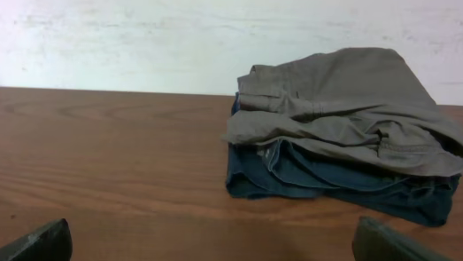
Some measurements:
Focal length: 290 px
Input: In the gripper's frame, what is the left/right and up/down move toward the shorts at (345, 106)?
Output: To center the shorts at (345, 106) on the tool axis, the gripper moves 149 mm right and 31 mm down.
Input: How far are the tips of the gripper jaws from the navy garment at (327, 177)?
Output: I'd put it at 265 mm.
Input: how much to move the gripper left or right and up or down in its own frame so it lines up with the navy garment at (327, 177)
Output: To center the navy garment at (327, 177) on the tool axis, the gripper moves 132 mm right and 106 mm down.
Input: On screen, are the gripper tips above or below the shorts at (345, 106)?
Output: The gripper tips appear below the shorts at (345, 106) in the picture.
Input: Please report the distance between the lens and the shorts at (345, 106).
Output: Roughly 317 mm.
